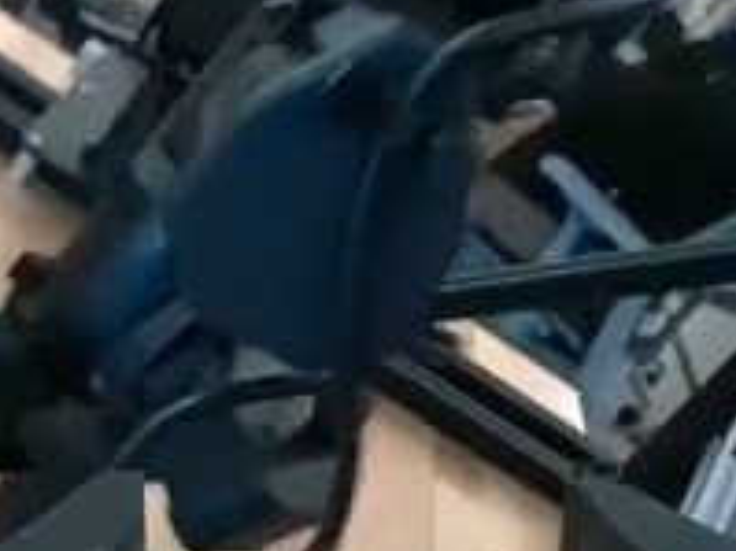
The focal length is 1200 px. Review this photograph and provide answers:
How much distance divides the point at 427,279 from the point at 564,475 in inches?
19.65

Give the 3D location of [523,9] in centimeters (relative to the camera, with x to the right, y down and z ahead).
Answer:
(4.0, -7.1, 33.0)

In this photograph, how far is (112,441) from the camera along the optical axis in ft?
1.071

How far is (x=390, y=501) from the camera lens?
630mm

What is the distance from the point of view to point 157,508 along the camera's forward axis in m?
0.499

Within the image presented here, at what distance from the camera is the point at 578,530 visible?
0.103m

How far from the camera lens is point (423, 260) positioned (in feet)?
0.887

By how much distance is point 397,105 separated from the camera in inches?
10.19

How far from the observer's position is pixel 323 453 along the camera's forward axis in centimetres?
32.8

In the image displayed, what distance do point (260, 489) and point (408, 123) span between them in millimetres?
114

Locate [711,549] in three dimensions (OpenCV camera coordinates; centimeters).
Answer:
(2.5, 2.0, 9.0)

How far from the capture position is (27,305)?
342mm

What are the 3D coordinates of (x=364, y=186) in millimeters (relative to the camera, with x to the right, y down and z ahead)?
(-2, -19, 261)

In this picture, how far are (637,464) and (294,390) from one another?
1.558 ft

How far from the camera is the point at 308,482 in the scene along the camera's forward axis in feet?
1.068
